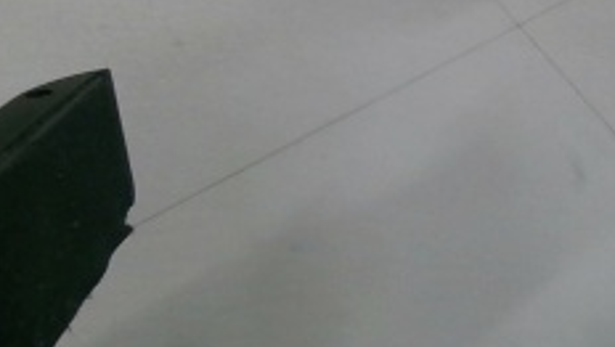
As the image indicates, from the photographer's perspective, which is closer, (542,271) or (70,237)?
(70,237)

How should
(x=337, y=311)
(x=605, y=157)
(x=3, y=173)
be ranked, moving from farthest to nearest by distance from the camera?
(x=605, y=157) → (x=337, y=311) → (x=3, y=173)

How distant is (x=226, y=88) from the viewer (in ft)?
0.515

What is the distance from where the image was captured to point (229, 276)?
0.445ft

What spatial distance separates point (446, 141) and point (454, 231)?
2.6cm

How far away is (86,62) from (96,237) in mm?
90

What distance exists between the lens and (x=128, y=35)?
163 mm

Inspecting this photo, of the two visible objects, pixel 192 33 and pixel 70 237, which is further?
pixel 192 33

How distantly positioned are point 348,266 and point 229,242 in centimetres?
2.8

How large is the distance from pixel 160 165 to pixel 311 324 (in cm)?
5.3

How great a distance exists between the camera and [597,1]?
178 millimetres

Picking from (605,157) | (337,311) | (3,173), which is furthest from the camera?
(605,157)

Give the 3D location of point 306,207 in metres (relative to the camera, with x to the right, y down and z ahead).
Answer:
(0.000, 0.008, 0.143)

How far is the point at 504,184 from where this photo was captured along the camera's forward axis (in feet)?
0.488

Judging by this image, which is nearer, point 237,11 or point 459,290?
point 459,290

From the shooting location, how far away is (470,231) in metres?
0.142

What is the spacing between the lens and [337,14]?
0.170 m

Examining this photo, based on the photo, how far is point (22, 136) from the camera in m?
0.070

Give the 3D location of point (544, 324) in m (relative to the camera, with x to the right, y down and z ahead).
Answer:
(0.057, 0.036, 0.133)

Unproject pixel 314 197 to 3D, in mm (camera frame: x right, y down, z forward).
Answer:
(2, 6, 145)

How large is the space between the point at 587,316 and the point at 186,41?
5.01 inches

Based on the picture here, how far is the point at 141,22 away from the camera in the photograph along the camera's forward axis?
0.541 ft

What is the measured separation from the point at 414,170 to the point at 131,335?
76 millimetres
